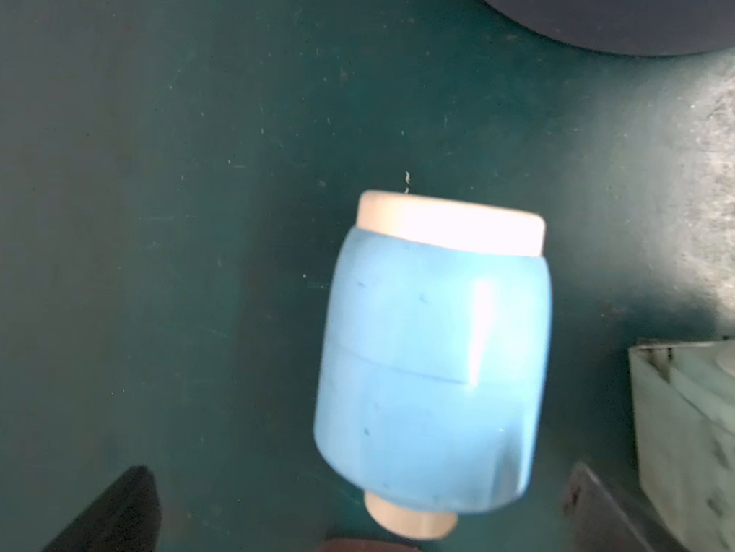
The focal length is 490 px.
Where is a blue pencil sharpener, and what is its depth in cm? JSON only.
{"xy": [437, 332], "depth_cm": 10.9}
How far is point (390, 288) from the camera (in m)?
0.112
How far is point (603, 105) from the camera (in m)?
0.176
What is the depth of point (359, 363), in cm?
11.6
